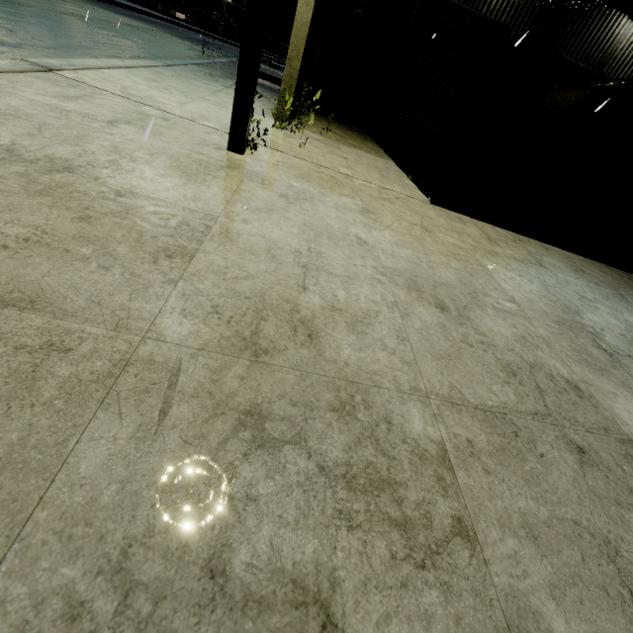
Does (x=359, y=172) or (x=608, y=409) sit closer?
(x=608, y=409)

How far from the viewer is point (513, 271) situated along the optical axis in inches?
133

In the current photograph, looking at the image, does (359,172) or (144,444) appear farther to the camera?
(359,172)

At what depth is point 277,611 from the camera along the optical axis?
0.75 m

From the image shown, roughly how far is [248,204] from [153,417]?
1960mm

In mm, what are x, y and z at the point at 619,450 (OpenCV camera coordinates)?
(1546, 684, 1614)

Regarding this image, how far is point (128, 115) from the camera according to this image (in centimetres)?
333

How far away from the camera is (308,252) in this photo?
7.25 feet

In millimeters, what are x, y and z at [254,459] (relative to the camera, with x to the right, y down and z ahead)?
(-195, 452, 1000)

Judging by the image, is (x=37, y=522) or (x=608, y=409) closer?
(x=37, y=522)

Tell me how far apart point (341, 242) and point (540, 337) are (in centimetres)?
165

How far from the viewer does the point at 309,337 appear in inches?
60.1

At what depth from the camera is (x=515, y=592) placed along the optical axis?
0.94 meters

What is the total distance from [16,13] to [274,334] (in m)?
11.9

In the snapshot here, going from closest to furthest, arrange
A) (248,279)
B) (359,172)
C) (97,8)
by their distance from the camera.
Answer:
(248,279) → (359,172) → (97,8)

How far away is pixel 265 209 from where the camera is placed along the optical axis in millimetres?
2566

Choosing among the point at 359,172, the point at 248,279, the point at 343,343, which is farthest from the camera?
the point at 359,172

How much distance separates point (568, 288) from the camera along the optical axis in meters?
3.55

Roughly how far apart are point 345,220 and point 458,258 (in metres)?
1.19

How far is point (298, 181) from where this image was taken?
3432 mm

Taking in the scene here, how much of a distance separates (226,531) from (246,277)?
121 centimetres

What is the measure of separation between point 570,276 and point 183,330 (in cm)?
463

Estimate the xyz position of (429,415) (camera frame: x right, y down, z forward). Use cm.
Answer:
(49, 43, 138)
